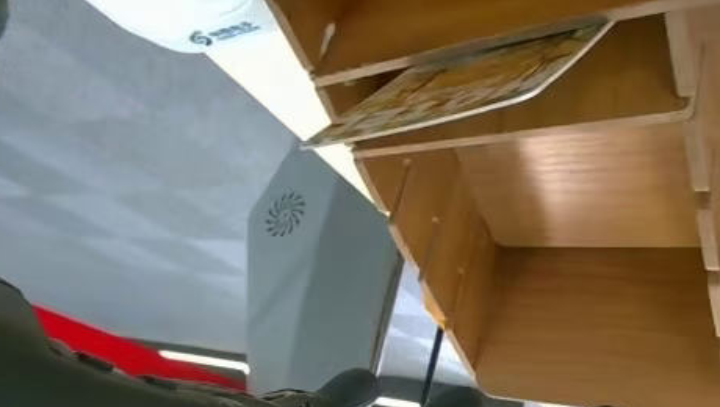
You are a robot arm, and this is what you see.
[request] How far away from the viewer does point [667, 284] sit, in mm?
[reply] 228 mm
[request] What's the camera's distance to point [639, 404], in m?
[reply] 0.213 m
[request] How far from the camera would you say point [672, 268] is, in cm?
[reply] 23.0 cm
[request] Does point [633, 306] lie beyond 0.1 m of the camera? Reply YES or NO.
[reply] YES
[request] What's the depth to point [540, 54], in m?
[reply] 0.136 m
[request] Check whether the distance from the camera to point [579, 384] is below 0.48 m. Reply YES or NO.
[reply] YES
